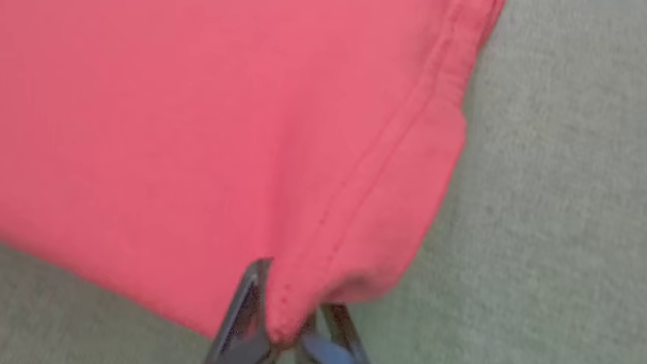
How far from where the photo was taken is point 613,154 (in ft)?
0.678

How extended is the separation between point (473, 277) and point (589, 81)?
0.342 feet

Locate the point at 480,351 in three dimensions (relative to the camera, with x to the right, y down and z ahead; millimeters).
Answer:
(49, 53, 165)

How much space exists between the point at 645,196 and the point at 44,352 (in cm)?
21.3

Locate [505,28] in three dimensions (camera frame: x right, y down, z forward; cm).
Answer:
(7.6, -6.4, 23.4)

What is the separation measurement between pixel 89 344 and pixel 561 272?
155 millimetres

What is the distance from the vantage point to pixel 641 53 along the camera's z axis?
23.8 cm

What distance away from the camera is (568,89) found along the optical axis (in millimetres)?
221

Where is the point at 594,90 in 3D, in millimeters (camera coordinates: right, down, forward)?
(108, -36, 222)

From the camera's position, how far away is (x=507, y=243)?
0.182 metres

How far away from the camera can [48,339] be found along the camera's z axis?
0.152 metres

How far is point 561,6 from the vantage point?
248 millimetres

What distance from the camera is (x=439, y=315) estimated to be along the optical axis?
168 millimetres

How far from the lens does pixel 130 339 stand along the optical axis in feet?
0.507

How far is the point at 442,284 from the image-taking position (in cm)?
17.3
